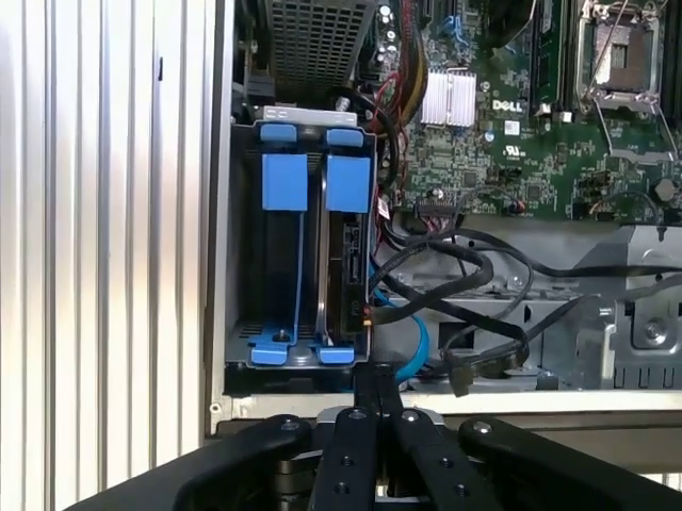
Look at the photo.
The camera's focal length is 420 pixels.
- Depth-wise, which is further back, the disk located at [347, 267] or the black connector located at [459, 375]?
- the disk
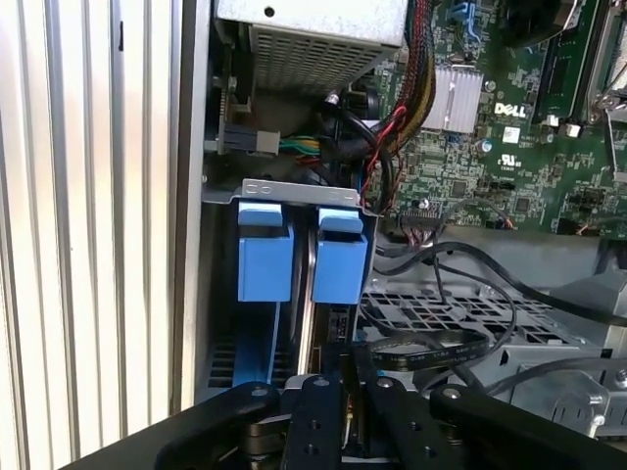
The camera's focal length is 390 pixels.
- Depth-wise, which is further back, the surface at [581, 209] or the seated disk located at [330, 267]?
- the surface at [581, 209]
